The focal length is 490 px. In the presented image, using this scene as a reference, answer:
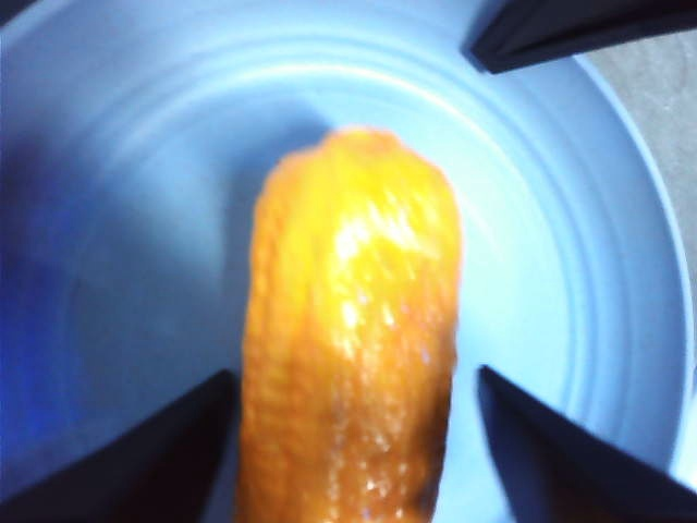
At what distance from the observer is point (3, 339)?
0.401 ft

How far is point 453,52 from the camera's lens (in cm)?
15.9

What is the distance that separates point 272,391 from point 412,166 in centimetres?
6.0

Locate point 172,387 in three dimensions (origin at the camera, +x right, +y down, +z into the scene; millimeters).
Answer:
(-53, 36, 142)

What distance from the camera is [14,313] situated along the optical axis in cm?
12.4

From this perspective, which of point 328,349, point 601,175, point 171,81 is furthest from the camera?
point 601,175

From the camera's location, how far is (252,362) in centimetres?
11.1

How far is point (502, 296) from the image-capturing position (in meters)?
0.181

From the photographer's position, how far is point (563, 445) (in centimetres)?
8.3

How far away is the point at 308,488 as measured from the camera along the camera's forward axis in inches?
4.08

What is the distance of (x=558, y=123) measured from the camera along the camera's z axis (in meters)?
0.165

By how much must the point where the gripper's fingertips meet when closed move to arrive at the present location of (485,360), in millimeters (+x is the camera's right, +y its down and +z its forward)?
(45, 5, 53)

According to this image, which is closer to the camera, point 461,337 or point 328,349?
point 328,349

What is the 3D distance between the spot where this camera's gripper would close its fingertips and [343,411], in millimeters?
19

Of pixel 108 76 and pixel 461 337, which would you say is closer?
pixel 108 76

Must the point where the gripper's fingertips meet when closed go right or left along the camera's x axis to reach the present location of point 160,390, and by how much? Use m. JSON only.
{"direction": "left", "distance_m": 0.057}

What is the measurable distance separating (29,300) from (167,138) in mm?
55

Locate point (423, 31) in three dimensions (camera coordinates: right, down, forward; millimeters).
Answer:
(21, -72, 154)

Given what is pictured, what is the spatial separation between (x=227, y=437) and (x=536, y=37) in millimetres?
140

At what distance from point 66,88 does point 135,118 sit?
2.1 cm

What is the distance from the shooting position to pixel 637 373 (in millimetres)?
166

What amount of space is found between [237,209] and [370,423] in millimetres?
79

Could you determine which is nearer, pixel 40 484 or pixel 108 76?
pixel 40 484

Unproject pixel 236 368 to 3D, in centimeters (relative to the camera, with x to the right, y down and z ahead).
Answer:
(-3.6, 3.2, 14.7)

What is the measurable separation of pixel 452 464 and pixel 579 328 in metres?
0.066

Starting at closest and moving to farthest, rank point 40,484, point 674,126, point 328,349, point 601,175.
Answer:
point 40,484 → point 328,349 → point 601,175 → point 674,126

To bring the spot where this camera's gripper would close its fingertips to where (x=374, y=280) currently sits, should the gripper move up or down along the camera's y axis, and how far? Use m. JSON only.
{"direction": "up", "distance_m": 0.026}
